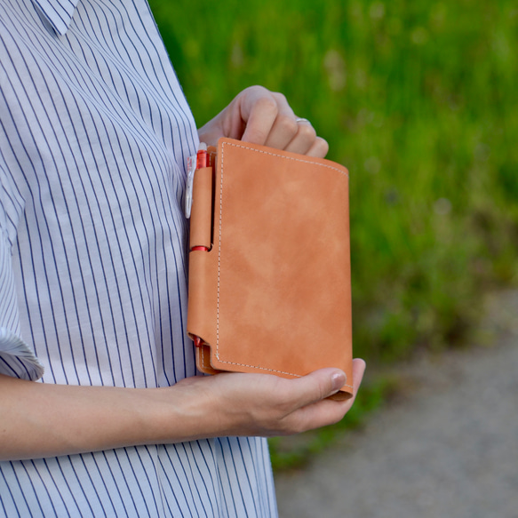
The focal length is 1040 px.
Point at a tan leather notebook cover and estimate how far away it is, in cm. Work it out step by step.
Location: (271, 263)
Opposite edges: (262, 146), (278, 375)
Apparent size = sqrt((278 - 262)^2 + (375 - 146)^2) = 230 px
Real size: about 15.8 cm
Distance = focal length * real size / apparent size = 1040 * 15.8 / 230 = 71.4 cm
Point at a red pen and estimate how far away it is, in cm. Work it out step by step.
Location: (201, 164)
Opposite edges: (201, 250), (203, 142)
Apparent size = sqrt((203 - 201)^2 + (250 - 142)^2) = 108 px
Real size: about 7.3 cm
Distance = focal length * real size / apparent size = 1040 * 7.3 / 108 = 70.3 cm
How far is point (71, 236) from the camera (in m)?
0.635
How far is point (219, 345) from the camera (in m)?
0.678
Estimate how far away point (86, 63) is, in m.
0.686
